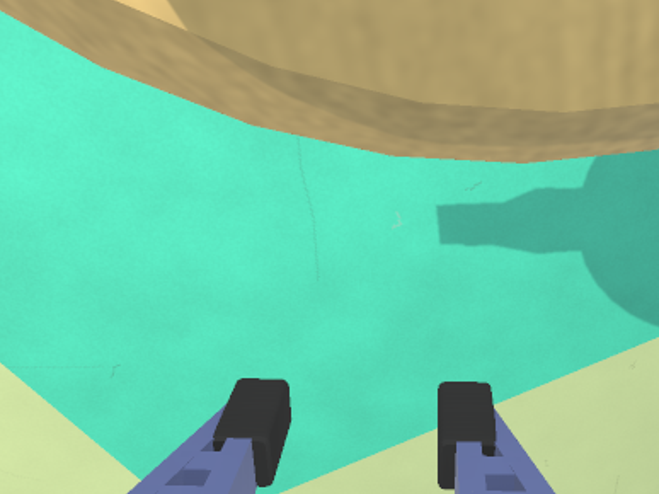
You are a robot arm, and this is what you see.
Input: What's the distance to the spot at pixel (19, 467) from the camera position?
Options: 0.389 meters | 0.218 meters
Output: 0.218 meters
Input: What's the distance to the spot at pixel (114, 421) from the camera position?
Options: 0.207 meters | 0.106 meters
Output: 0.207 meters
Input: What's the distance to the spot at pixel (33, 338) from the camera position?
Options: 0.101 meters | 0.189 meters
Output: 0.189 meters
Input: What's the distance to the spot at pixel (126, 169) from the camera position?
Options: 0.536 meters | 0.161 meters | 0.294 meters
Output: 0.161 meters
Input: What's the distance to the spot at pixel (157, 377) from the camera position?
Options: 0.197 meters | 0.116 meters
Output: 0.197 meters
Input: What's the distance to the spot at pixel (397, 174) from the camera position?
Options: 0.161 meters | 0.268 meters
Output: 0.161 meters
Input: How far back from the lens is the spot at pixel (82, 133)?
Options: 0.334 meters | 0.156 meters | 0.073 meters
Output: 0.156 meters
